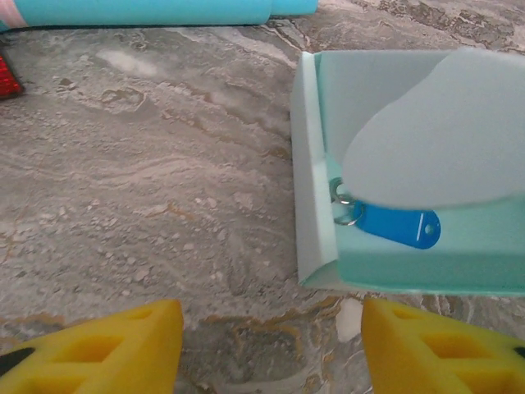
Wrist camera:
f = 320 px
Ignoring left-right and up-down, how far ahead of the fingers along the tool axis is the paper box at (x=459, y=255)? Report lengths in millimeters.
The paper box at (x=459, y=255): 68 millimeters.
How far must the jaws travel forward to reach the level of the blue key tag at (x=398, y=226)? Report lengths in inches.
2.8 inches along the approach axis.
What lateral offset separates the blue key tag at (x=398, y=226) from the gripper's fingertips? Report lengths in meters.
It's 0.064 meters right.
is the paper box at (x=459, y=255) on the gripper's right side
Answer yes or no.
yes
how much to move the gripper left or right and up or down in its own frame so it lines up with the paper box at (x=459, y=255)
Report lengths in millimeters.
Move the gripper 98 millimeters right and 26 millimeters down.
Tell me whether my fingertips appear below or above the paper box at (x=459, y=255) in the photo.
The fingertips appear below the paper box at (x=459, y=255) in the photo.
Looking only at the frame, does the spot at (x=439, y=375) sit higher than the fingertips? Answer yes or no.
No.
